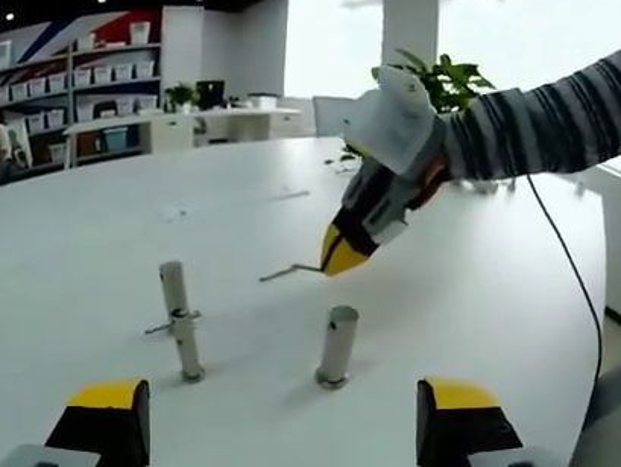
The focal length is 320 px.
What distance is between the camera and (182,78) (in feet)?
14.91

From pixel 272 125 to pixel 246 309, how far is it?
3.11 metres

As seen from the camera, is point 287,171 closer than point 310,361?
No

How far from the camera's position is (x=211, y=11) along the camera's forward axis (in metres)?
4.49

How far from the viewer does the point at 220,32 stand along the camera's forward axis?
4717 millimetres

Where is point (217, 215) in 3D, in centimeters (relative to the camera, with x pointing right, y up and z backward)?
(-14.9, 3.0, -50.4)

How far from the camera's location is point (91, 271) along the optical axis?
0.32 m

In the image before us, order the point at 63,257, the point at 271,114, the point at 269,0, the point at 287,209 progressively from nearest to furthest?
the point at 63,257 → the point at 287,209 → the point at 271,114 → the point at 269,0

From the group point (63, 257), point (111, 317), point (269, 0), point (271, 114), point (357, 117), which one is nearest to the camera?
point (357, 117)

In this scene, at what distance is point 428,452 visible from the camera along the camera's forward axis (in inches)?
2.81

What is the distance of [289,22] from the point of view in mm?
3872

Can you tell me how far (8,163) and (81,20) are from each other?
9.385ft

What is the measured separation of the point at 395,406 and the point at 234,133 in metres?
3.93

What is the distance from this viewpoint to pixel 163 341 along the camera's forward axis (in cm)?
24.3

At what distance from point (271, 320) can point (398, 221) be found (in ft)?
0.47

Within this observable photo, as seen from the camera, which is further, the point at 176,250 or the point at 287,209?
the point at 287,209

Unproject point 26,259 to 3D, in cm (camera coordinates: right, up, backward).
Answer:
(-39.6, -3.3, -32.0)

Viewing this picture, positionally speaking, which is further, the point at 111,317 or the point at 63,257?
the point at 63,257

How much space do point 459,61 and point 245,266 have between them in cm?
275.9

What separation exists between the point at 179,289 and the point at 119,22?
18.948 feet

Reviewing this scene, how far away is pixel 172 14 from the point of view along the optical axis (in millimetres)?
4101

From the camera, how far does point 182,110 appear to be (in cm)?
297.9

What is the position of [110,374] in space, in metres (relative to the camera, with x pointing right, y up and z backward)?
(-0.154, -0.111, -0.198)
